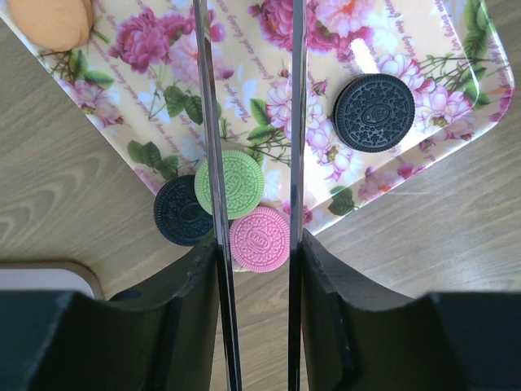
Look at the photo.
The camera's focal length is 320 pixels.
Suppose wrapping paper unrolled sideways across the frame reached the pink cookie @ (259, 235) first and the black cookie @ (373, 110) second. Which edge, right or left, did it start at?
left
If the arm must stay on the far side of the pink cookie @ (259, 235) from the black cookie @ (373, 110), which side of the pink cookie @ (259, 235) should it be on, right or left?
left
